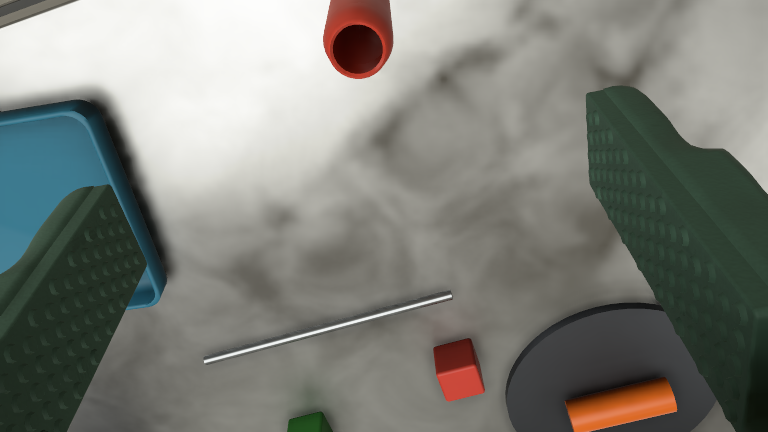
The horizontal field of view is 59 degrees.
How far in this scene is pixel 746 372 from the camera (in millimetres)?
81

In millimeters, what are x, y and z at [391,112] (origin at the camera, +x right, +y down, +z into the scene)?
(4, -53, 344)

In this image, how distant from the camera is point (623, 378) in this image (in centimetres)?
43.3

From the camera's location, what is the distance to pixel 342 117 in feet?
1.130

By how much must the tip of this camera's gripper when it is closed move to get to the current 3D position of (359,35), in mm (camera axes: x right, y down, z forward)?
(-3, -65, 124)

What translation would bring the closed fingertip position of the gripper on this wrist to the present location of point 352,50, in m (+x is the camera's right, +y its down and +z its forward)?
(-0.005, -0.055, 0.106)

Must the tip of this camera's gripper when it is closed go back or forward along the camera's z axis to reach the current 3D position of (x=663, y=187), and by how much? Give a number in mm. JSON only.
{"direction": "back", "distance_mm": 45}

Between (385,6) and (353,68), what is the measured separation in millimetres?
27

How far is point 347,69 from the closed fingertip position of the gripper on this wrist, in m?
0.093

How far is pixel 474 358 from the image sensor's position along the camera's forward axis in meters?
0.405

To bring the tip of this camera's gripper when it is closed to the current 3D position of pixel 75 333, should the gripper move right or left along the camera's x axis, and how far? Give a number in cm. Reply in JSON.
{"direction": "left", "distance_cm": 4.8}

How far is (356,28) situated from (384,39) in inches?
2.55

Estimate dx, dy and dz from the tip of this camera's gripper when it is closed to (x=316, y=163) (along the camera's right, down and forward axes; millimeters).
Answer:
(-29, -21, 212)

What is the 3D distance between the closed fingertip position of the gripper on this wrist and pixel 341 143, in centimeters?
20.9

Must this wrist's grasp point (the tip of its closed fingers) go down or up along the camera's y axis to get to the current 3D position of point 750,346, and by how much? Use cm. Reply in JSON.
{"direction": "down", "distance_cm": 2.3}

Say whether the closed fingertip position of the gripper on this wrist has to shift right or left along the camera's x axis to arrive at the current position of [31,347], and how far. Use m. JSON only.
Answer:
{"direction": "left", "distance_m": 0.049}

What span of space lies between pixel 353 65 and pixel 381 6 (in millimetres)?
22

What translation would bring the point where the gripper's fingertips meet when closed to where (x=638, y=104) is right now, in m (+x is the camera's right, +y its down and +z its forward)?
(0.054, -0.013, -0.021)

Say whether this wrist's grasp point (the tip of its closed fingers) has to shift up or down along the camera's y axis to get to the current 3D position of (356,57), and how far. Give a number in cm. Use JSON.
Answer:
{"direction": "up", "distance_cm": 5.1}

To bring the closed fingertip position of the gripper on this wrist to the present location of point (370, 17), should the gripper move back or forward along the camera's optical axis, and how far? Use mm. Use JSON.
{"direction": "forward", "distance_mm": 72}
